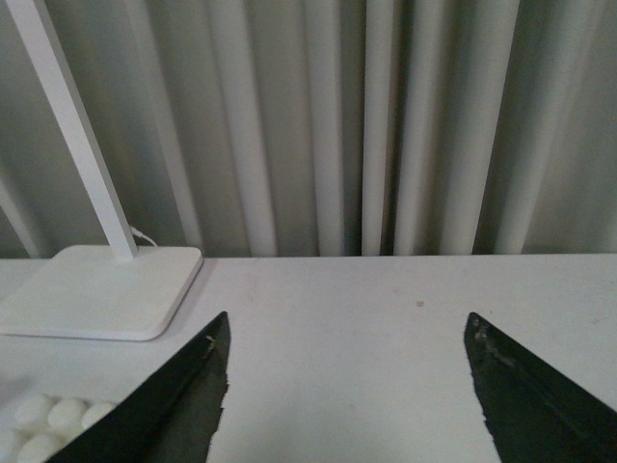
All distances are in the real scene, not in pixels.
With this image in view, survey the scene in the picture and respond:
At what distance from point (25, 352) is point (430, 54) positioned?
529 mm

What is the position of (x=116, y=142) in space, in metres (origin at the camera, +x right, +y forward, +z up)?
(-0.262, 0.518, 0.128)

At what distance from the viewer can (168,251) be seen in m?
0.525

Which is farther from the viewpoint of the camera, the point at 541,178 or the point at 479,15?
the point at 541,178

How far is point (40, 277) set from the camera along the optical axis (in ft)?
1.599

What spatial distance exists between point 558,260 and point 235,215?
17.32 inches

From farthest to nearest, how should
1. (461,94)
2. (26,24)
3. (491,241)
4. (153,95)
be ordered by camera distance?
1. (491,241)
2. (153,95)
3. (461,94)
4. (26,24)

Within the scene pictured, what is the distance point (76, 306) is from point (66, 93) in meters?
0.232

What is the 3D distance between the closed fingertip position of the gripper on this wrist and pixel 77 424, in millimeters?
302

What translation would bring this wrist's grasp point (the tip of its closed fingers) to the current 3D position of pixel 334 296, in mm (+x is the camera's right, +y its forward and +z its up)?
(22, 354, -49)

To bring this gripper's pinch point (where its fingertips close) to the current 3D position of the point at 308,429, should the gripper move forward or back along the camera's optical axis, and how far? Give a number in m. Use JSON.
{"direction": "forward", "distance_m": 0.214}

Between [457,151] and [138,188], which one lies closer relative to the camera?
[457,151]

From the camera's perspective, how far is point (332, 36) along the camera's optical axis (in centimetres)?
40.3

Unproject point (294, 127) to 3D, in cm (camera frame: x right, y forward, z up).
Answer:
(-1.8, 49.0, 13.8)

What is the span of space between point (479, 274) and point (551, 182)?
145 millimetres

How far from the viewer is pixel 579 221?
0.515m

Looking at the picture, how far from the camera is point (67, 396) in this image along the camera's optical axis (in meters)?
0.353

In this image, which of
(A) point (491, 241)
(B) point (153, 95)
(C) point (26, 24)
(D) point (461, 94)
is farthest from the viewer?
(A) point (491, 241)

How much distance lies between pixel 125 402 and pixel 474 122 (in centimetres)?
44.4

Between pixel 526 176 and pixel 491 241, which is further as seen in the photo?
pixel 491 241

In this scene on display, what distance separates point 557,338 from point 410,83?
30.5 centimetres

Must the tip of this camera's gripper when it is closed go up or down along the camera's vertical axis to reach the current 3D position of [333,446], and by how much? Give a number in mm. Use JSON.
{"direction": "down", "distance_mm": 143}

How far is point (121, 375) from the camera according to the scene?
1.215 feet

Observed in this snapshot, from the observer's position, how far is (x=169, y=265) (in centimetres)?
49.5

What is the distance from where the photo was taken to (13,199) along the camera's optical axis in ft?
1.812

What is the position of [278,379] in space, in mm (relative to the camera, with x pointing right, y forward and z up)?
(-29, 358, -134)

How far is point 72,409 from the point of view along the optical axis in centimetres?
30.7
